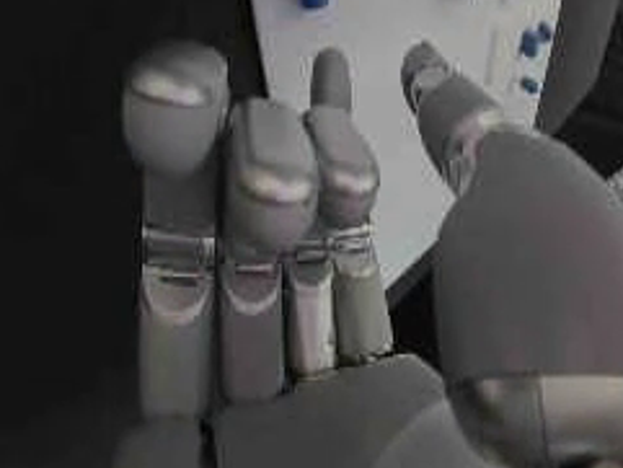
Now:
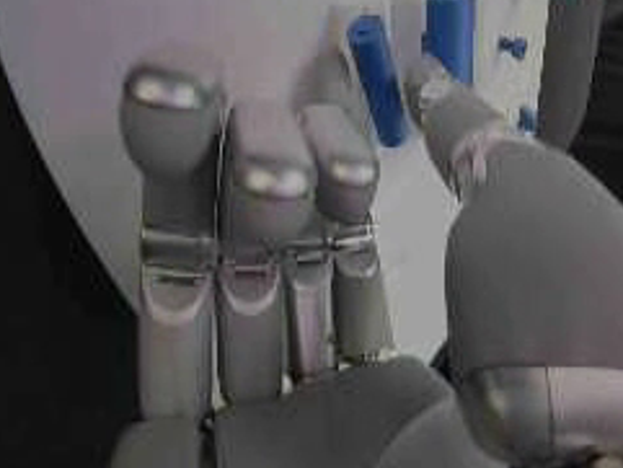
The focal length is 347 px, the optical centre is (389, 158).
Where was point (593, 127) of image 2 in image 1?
[600, 110]
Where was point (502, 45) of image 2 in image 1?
out of view
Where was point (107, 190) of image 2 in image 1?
out of view
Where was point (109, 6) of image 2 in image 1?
out of view
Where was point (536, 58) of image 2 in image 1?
out of view
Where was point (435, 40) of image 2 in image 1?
out of view
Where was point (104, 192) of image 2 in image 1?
out of view
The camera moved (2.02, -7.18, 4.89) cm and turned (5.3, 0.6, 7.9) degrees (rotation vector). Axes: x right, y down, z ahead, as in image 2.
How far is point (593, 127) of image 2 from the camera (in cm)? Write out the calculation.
Match in image 1: (600, 110)
Lens distortion: too large to triangulate
Depth: about 139.4 cm
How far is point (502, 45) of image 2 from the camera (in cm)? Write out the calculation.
Match in image 1: out of view, so can't triangulate
Depth: about 23.3 cm
